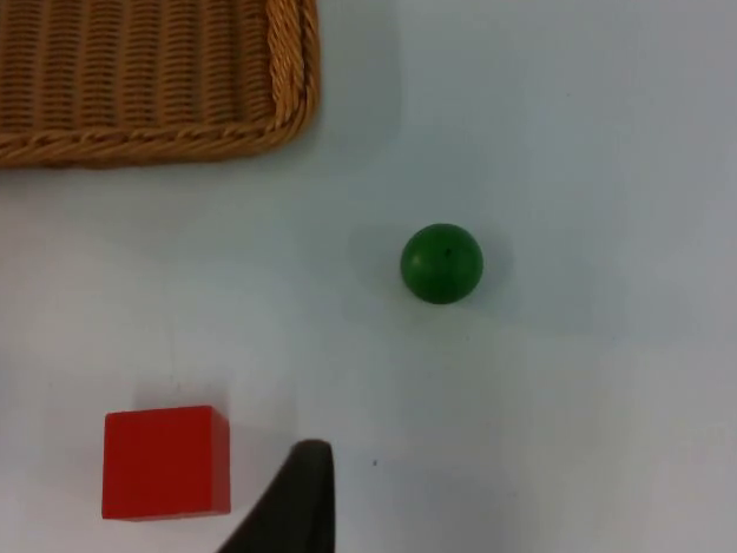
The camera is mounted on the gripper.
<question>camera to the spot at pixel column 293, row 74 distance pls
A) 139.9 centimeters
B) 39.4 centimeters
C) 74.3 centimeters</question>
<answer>B</answer>
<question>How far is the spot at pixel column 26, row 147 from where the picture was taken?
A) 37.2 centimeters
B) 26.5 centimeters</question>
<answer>A</answer>
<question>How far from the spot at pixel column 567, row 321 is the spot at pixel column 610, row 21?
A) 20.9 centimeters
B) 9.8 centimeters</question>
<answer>A</answer>
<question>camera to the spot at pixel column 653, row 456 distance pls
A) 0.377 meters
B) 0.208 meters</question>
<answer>A</answer>
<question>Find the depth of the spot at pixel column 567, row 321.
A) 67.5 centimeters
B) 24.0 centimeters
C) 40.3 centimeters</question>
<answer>C</answer>
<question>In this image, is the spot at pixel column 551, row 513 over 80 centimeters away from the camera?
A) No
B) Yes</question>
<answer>A</answer>
